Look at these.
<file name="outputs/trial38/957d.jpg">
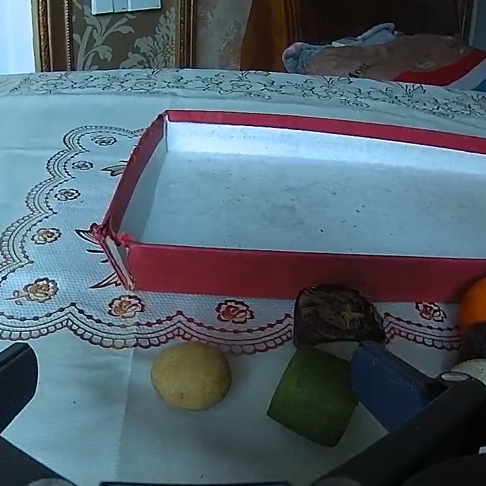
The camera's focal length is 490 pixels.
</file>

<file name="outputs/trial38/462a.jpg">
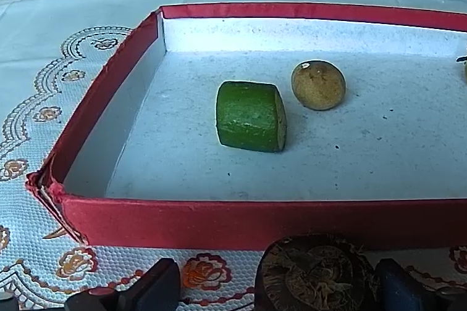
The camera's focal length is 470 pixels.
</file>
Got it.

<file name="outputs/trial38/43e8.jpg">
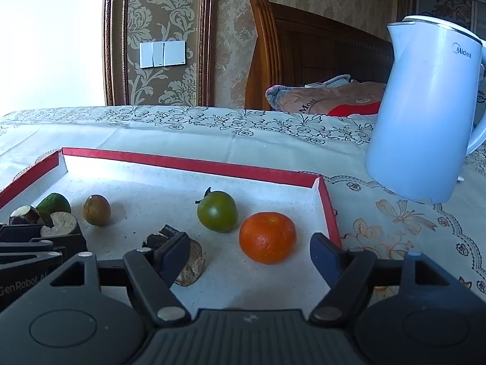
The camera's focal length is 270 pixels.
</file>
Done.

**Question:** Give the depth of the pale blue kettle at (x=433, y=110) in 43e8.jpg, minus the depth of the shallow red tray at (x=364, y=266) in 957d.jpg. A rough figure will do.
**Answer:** 4 cm.

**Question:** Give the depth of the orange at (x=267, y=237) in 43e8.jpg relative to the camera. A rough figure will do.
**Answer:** Around 19 cm.

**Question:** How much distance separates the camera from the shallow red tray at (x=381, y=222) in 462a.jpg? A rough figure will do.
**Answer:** Around 16 cm.

